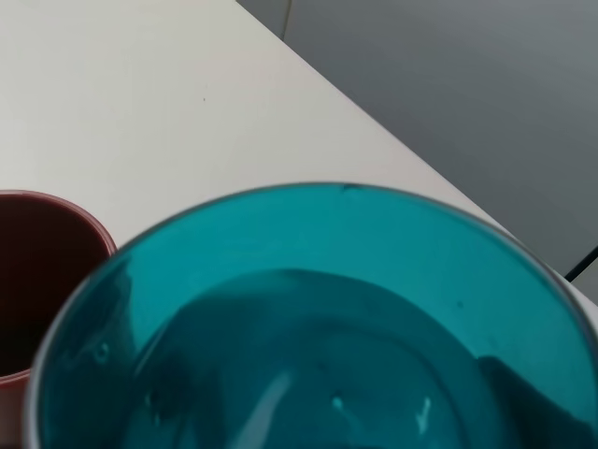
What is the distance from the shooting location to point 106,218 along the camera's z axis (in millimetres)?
313
